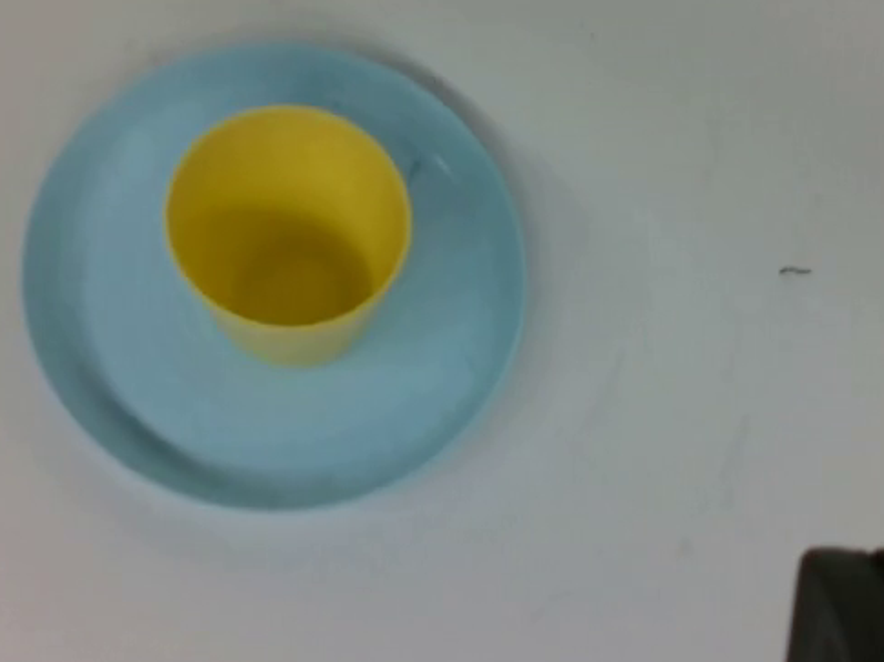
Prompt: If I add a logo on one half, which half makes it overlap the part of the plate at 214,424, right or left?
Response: Left

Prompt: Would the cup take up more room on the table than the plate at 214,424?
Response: No

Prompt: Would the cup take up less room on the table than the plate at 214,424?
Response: Yes

